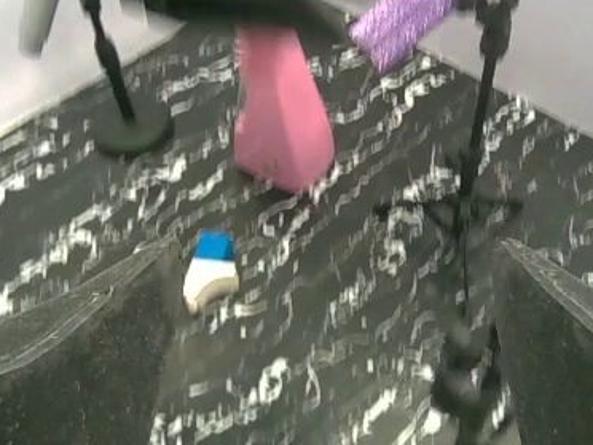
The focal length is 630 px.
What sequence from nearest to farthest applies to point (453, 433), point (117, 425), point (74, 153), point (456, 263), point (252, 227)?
point (117, 425), point (453, 433), point (456, 263), point (252, 227), point (74, 153)

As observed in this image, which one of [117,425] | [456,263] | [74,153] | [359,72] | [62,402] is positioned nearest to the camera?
[62,402]

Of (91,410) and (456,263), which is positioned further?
(456,263)

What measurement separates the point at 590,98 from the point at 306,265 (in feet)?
1.41

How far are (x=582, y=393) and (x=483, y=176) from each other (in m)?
0.71

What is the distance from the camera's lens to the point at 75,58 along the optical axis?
0.96 m

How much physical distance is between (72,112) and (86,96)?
3.6 cm

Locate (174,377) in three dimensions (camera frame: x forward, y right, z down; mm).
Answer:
(645, -120, 152)

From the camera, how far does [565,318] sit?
0.10 m

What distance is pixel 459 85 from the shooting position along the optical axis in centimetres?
88.1

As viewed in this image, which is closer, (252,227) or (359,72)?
(252,227)

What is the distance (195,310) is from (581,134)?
0.54 meters

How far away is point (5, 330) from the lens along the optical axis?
0.10m

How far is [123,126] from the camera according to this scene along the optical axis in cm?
85.2

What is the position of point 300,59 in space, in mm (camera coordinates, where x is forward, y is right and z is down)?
(692, 5, -183)

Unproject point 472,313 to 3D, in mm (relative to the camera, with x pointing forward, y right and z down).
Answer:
(660, 187, 96)

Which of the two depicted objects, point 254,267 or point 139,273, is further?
point 254,267

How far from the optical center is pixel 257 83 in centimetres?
68.5

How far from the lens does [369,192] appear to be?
30.42 inches

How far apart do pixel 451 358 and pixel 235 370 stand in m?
0.39

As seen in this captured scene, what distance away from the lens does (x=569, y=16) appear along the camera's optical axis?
2.397 feet

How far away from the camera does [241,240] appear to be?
743 mm

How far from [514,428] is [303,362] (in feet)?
0.69
